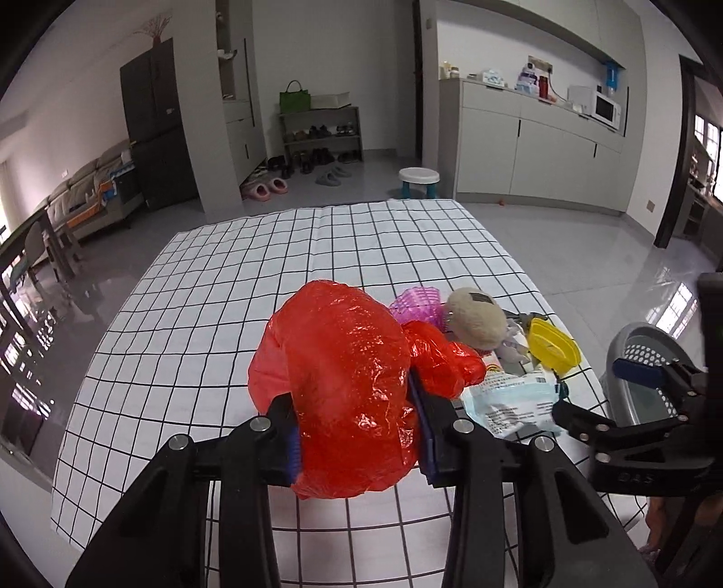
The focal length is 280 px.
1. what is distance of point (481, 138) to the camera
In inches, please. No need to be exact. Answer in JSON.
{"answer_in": 53}
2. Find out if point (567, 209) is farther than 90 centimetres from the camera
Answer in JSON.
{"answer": true}
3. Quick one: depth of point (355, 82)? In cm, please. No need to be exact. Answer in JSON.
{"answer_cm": 217}
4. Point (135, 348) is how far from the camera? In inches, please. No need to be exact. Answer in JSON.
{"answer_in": 12}
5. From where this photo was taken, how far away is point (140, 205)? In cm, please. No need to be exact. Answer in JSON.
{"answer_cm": 212}
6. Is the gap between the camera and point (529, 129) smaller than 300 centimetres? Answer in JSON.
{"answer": true}
